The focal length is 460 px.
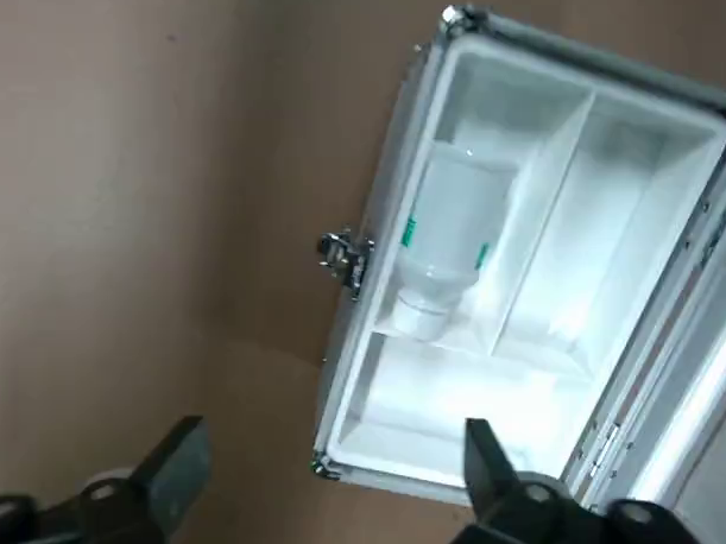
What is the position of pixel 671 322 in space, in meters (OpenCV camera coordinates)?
(0.161, 0.026, 0.238)

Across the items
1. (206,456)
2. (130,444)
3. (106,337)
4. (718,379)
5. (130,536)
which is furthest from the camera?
(130,444)

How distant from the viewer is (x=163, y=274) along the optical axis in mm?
347

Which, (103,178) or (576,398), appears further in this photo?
(103,178)

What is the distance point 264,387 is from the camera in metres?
0.378

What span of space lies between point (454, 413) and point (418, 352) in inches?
2.05

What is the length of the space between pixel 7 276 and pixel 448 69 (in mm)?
349

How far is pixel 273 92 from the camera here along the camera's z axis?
311 millimetres

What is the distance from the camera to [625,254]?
0.857 ft

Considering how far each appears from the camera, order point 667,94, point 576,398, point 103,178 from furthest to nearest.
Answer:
1. point 103,178
2. point 576,398
3. point 667,94

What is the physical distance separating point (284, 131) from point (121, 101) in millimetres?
111

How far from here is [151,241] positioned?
1.113 ft

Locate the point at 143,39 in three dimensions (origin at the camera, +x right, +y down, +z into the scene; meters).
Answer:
(-0.143, -0.152, 0.299)

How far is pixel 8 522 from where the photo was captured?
0.293 ft

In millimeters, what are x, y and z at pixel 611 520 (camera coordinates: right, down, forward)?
(50, 50, 91)

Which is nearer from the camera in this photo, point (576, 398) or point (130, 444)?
point (576, 398)

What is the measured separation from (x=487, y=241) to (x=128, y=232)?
0.258 m

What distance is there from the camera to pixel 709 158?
8.75 inches

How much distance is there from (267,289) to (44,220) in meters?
0.168

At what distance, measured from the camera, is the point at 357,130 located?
1.050ft

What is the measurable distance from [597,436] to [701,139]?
0.168 m

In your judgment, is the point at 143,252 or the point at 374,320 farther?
the point at 143,252

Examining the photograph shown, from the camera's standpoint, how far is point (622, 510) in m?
0.090
